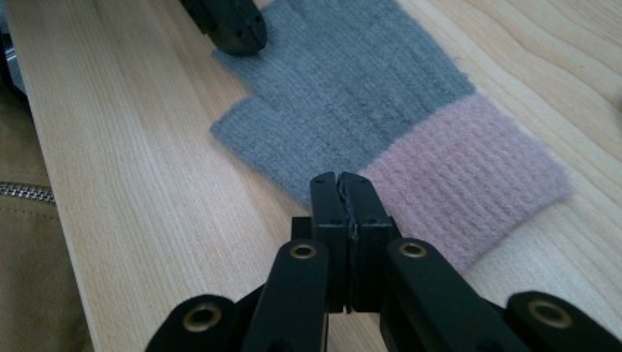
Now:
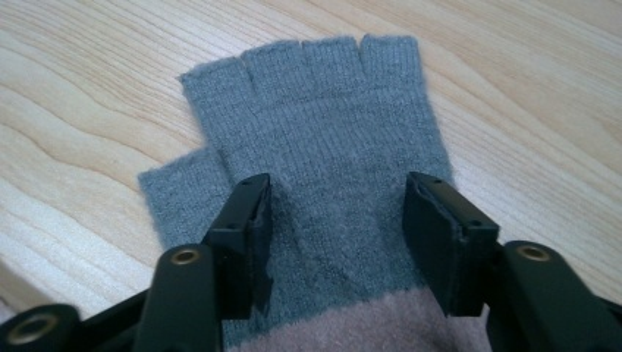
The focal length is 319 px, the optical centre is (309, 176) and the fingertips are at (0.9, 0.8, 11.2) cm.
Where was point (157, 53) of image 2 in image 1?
out of view
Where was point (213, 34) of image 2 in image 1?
out of view
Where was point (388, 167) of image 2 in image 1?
out of view
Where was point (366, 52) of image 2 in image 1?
out of view
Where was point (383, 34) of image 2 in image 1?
out of view
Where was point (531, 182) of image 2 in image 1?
out of view
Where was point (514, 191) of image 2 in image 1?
out of view
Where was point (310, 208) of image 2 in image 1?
out of view
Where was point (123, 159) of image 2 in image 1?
[589, 66]
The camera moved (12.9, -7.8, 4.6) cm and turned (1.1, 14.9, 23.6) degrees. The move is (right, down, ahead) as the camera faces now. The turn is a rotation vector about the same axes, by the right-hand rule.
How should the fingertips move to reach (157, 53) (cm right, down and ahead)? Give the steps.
In image 1: out of view, so can't triangulate
Depth by eye ≈ 14.0 cm
Right of the camera = (x - centre x) * depth / focal length = (157 - 309) * 14.0 / 319 = -6.7 cm
Down from the camera = (y - centre y) * depth / focal length = (53 - 176) * 14.0 / 319 = -5.4 cm
Offset = (right, down, depth) - fingertips = (-6.7, -5.4, 14.0) - (0.9, 0.8, 11.2) = (-7.6, -6.2, 2.8) cm
Is that point where the fingertips would close? no
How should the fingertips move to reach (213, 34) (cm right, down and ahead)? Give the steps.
In image 1: out of view, so can't triangulate
Depth by eye ≈ 14.3 cm
Right of the camera = (x - centre x) * depth / focal length = (213 - 309) * 14.3 / 319 = -4.3 cm
Down from the camera = (y - centre y) * depth / focal length = (34 - 176) * 14.3 / 319 = -6.4 cm
Offset = (right, down, depth) - fingertips = (-4.3, -6.4, 14.3) - (0.9, 0.8, 11.2) = (-5.2, -7.2, 3.1) cm
Is that point where the fingertips would close? no
